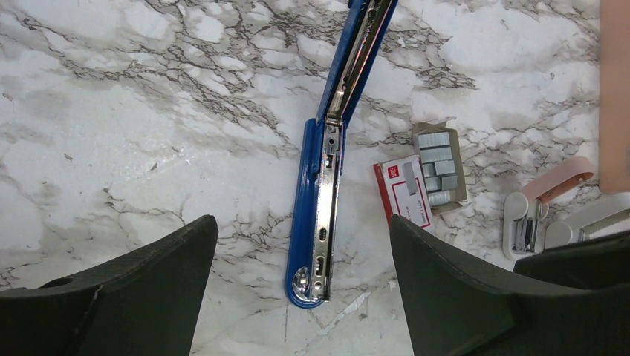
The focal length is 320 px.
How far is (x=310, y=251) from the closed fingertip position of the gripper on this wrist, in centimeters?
9.6

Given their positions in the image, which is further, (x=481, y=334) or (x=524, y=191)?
(x=524, y=191)

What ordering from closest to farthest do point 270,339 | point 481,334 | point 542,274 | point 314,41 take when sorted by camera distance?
1. point 481,334
2. point 542,274
3. point 270,339
4. point 314,41

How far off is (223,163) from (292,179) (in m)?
0.055

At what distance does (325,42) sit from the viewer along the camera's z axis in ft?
0.918

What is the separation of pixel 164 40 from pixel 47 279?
0.619 ft

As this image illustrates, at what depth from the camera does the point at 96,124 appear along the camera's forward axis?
229 millimetres

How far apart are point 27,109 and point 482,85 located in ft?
1.255

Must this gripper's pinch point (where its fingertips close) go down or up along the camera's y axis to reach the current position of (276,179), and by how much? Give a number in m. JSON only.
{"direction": "up", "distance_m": 0.021}

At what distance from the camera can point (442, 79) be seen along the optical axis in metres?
0.310

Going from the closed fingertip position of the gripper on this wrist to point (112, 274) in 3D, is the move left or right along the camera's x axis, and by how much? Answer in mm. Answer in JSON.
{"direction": "left", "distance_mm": 44}

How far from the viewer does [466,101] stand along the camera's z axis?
316mm

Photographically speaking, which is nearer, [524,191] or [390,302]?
[390,302]

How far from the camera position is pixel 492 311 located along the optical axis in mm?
64

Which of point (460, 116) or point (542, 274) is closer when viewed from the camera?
point (542, 274)

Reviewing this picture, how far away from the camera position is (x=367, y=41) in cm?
20.6

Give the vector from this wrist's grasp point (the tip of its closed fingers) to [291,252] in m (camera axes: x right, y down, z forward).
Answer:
(-0.013, 0.037, 0.105)

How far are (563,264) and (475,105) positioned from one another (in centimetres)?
17.3

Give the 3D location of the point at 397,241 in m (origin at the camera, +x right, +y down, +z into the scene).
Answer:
(0.034, 0.025, 0.136)

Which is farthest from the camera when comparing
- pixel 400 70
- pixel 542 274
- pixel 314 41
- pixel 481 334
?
pixel 400 70

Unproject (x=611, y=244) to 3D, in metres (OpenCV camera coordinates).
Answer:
(0.166, 0.035, 0.180)

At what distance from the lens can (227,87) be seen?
25.5cm

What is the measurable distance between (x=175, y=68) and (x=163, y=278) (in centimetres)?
19.9

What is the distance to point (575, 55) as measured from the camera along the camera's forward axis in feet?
1.182

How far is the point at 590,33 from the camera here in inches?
14.52

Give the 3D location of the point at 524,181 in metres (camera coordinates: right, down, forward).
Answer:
(0.214, -0.001, 0.329)

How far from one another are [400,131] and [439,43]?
101 mm
